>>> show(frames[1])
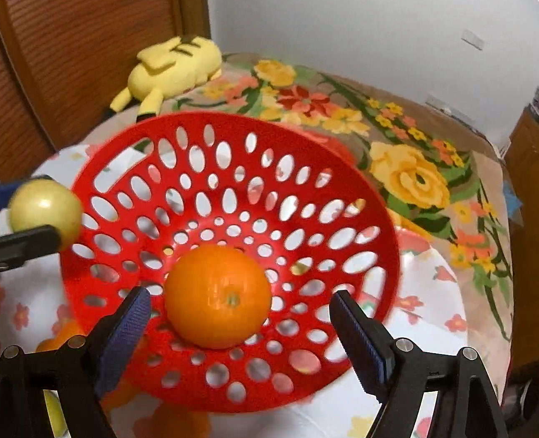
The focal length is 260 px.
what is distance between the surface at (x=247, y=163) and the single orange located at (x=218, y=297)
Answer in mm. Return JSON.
{"value_mm": 145}
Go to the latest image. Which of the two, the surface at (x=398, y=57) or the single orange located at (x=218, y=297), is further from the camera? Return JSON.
{"value": "surface at (x=398, y=57)"}
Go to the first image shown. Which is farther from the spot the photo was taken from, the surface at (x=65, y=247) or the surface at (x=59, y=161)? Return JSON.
{"value": "surface at (x=59, y=161)"}
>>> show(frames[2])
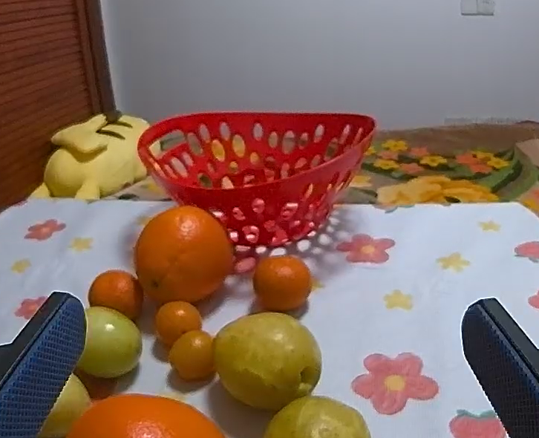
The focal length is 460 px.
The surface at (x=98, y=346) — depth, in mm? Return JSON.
{"value_mm": 277}
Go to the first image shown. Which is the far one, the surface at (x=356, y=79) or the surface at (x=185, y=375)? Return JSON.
{"value": "surface at (x=356, y=79)"}
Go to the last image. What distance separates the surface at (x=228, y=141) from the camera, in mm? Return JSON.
{"value_mm": 558}
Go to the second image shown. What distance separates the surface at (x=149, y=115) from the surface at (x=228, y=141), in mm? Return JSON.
{"value_mm": 2062}
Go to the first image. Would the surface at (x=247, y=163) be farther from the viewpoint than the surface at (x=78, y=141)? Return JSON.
{"value": false}
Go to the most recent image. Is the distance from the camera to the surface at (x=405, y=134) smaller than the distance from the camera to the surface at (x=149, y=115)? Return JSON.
{"value": true}
